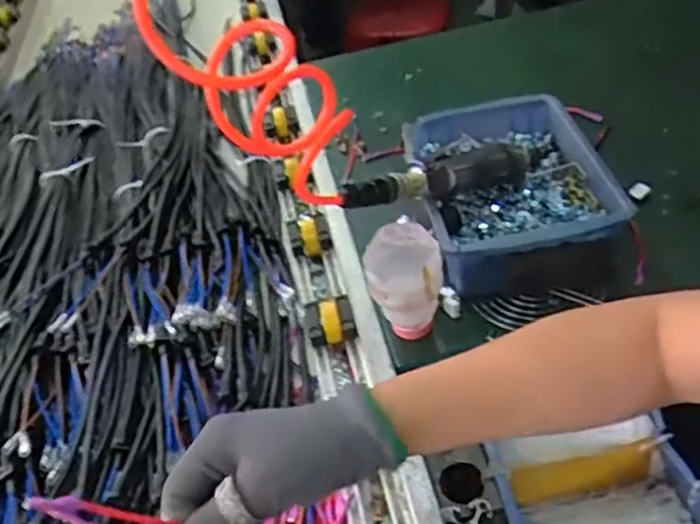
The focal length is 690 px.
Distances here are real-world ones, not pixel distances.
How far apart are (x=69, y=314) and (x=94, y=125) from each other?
0.460 metres

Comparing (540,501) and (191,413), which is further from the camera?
(191,413)

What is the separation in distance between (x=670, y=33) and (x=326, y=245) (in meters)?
0.597

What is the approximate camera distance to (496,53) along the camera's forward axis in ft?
3.527

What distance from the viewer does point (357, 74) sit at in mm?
1079

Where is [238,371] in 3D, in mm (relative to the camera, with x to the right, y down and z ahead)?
(-118, 116, 733)

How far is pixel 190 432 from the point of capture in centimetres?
69.9

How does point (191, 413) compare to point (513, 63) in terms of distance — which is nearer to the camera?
point (191, 413)

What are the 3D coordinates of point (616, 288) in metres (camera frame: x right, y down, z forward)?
(0.258, 0.026, 0.673)

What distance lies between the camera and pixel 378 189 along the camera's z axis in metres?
0.639

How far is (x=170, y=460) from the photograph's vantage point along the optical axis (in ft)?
2.213

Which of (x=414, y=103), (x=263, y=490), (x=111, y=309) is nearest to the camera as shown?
(x=263, y=490)

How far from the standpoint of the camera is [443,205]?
0.691 meters

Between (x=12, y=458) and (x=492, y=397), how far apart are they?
0.496m

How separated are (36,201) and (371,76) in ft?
1.767

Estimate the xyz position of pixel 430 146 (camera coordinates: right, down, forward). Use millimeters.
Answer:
(95, -137, 821)

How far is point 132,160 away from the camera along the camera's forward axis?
3.528 ft

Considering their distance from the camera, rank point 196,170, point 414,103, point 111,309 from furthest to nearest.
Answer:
1. point 414,103
2. point 196,170
3. point 111,309

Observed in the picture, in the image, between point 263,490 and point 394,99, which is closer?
point 263,490

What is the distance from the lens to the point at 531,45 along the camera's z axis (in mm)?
1026

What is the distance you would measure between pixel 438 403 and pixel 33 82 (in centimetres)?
118.6

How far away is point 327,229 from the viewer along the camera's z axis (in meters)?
0.834

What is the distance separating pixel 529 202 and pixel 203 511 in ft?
1.577
